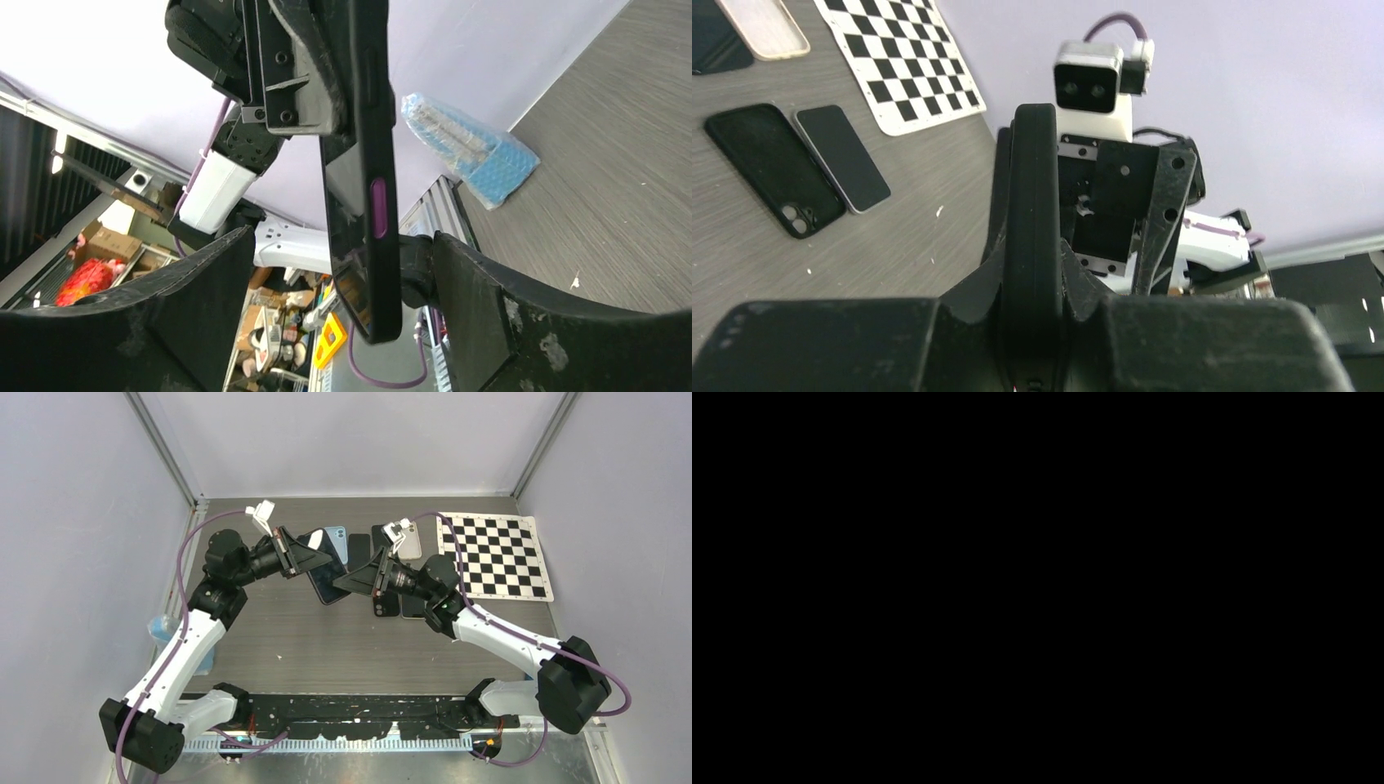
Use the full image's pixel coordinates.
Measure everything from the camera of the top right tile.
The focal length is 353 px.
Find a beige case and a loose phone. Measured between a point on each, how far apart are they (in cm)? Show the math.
Beige case: at (765, 28), depth ~ 42.4 cm
Loose phone: at (842, 155), depth ~ 46.0 cm
Gap across the image ~ 16.8 cm
Depth gap = 46.0 - 42.4 = 3.6 cm
Total distance = sqrt(gap across the image**2 + depth gap**2) = sqrt(16.8**2 + 3.6**2) = 17.2 cm
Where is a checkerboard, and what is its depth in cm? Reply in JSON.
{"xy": [904, 57], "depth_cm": 63.6}
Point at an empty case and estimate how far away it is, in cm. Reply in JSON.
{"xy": [774, 167], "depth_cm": 38.4}
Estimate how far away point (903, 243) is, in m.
0.514
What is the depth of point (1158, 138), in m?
0.758
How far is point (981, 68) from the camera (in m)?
0.816
